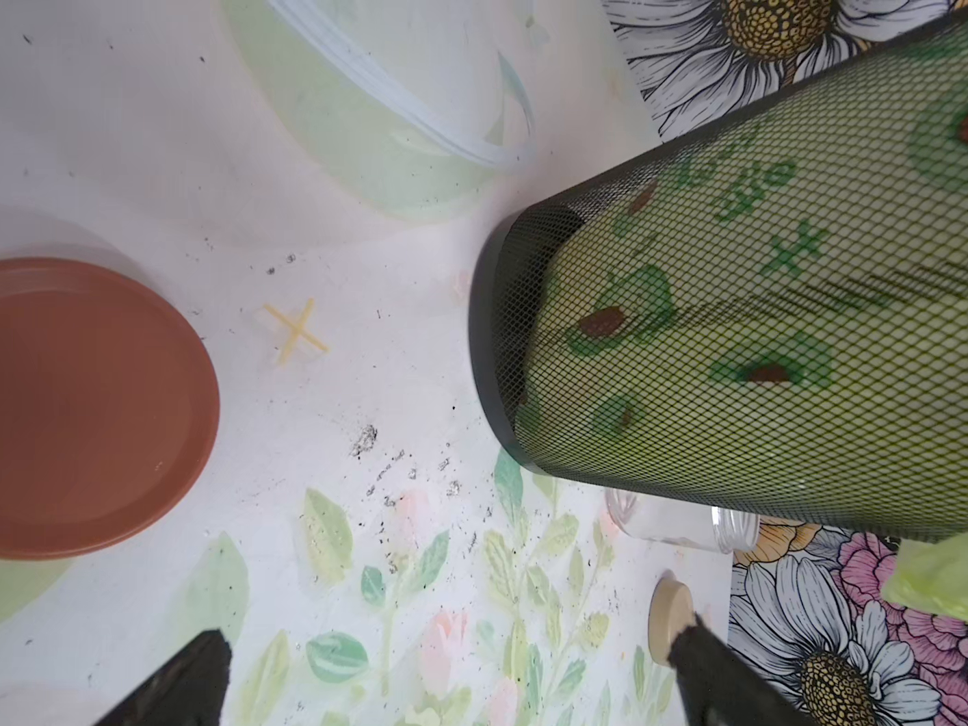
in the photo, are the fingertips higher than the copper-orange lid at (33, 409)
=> No.
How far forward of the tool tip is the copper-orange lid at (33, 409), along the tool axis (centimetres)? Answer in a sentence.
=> Moving straight along its axis, the tool tip reaches the level of the copper-orange lid at (33, 409) after 4.8 cm.
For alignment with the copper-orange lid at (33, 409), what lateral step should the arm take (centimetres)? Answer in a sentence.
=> Lining my fingers up with the copper-orange lid at (33, 409) takes a sideways move of 11.6 cm left.
